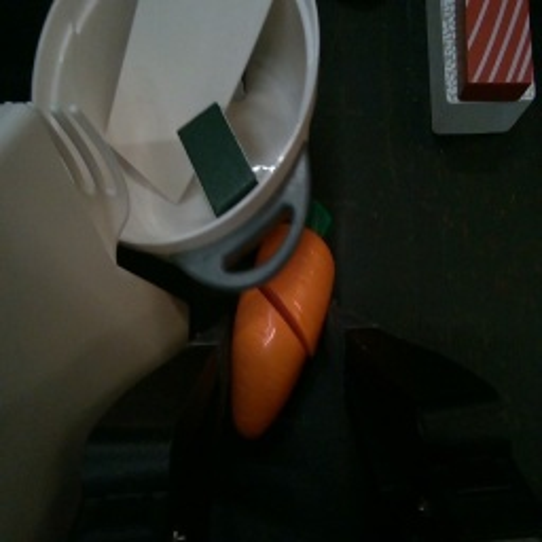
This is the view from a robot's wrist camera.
Input: From this vantage point, how far off is pixel 437,151? A rough figure will do. Use a full sentence.
Output: The distance between the lens and pixel 437,151 is 17 cm.
Input: Guess how far pixel 318,473 is from the lens. A rough figure will do. Use a full sentence.
Output: The distance between the camera and pixel 318,473 comes out to 15 cm.
Input: I'd like to know which is nearer the camera: pixel 498,85 or pixel 422,77. Use a full sentence.
Output: From the camera's viewpoint, the closer of pixel 498,85 and pixel 422,77 is pixel 498,85.
Input: Work out how far pixel 310,384 is from the camera's viewpoint. A rough figure will do. Use a full sentence.
Output: Measured from the camera, pixel 310,384 is 16 cm away.
Input: Tell me how far into the scene pixel 447,151 sits, measured from the camera. A rough figure will do. Use a full sentence.
Output: Pixel 447,151 appears at a camera distance of 17 cm.
Input: What's the range from the camera to pixel 418,333? A rough figure will do. Use a full sentence.
Output: Pixel 418,333 has a depth from the camera of 16 cm.
Input: I need the actual distance from pixel 498,85 to pixel 422,77, not the on-screen one. A rough figure will do. Use a full sentence.
Output: The distance separating pixel 498,85 and pixel 422,77 is roughly 4 cm.
